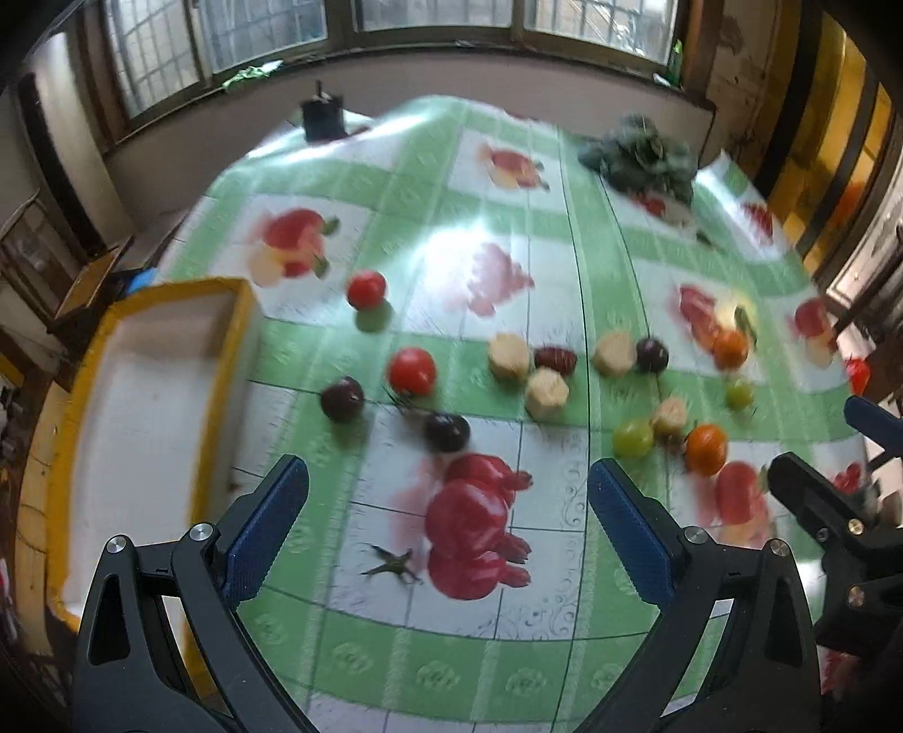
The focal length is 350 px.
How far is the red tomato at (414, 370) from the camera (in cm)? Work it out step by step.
Actual span ≈ 3.0 cm
Edge pixels: (387, 368), (436, 373)
Span in pixels = √((436 - 387)² + (373 - 368)²) = 49 px
Depth = focal length · actual span / span in pixels = 350 · 3.0 / 49 = 21.4 cm
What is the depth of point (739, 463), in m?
0.192
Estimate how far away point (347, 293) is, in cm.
25.1
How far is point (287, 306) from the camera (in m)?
0.269
